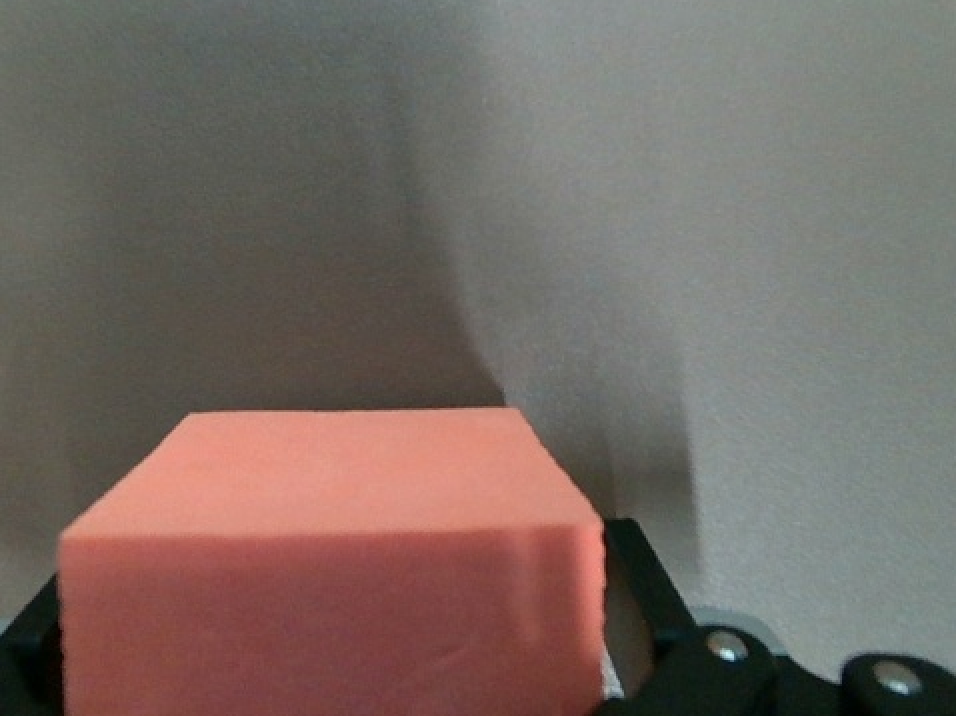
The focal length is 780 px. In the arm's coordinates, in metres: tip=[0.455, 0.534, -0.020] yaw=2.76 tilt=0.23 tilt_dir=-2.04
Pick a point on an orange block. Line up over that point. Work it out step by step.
Orange block: at (365, 569)
Where the gripper would land: (369, 534)
Offset right in the image ≈ 0.003 m
Offset up in the image ≈ 0.015 m (measured parallel to the ground, though from here the point appears below the landing spot)
Image right, in the arm's axes = (cos(yaw), sin(yaw)) = (cos(2.76), sin(2.76)) = (-0.928, 0.372)
Image up, in the arm's axes = (-sin(yaw), cos(yaw)) = (-0.372, -0.928)
Move = offset right × image right + offset up × image up = 0.003 × (-0.928, 0.372) + 0.015 × (-0.372, -0.928) = (-0.008, -0.013) m
New position = tip + move = (0.455, 0.534) + (-0.008, -0.013) = (0.447, 0.521) m
Distance to move = √((-0.008)² + (-0.013)²) = 0.015 m
Lined up already (within 0.02 m)? 0.015 < 0.02, so yes
